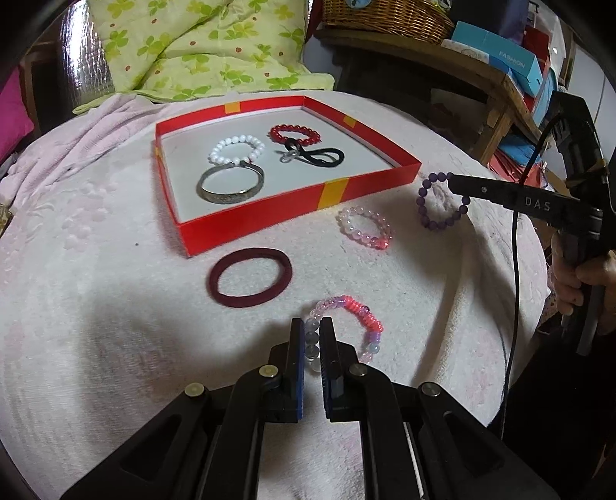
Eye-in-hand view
Question: which one is more distant the point at 444,172 or the point at 409,158
Answer: Of the two, the point at 444,172 and the point at 409,158, the farther is the point at 444,172.

Question: How far off is the point at 131,382 from whoever took this picture?
Answer: The picture puts the point at 131,382 at a depth of 99mm.

Question: Could you estimate how far the point at 166,400 is from the camera?
Answer: The camera is separated from the point at 166,400 by 99mm.

Question: Find the real distance, not the image one, between the point at 194,294 and the point at 131,382.
Answer: The point at 194,294 and the point at 131,382 are 74mm apart.

Question: Tell me how far it is between the point at 473,177 and the point at 166,400.
Answer: The segment joining the point at 473,177 and the point at 166,400 has a length of 276mm.

Question: Determine whether the point at 251,207 is positioned at a distance of less than 300mm from the camera.
Answer: Yes.

Question: The point at 194,294 is how far from the camera?
Answer: The picture puts the point at 194,294 at a depth of 142mm.

